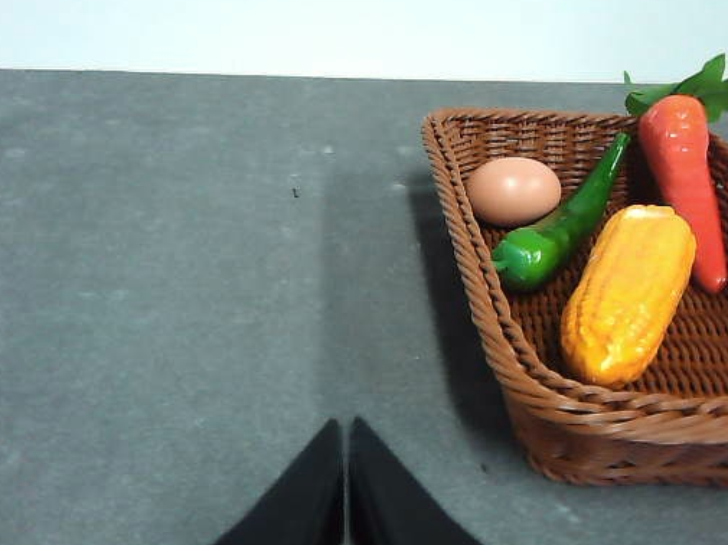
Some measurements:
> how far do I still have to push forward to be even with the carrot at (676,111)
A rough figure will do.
32 cm
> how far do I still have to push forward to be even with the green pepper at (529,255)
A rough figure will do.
21 cm
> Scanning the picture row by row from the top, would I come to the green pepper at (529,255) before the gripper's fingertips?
yes
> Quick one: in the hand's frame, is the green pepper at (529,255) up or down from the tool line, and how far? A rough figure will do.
3 cm down
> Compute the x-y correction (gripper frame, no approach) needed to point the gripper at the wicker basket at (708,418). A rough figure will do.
12 cm right, 5 cm down
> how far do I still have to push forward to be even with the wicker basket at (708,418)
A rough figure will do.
8 cm
